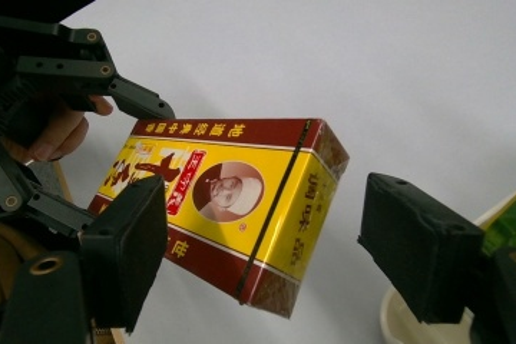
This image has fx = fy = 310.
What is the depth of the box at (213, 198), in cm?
11.7
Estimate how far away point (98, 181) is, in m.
0.317
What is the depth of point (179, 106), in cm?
33.5
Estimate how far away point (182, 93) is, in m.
0.343
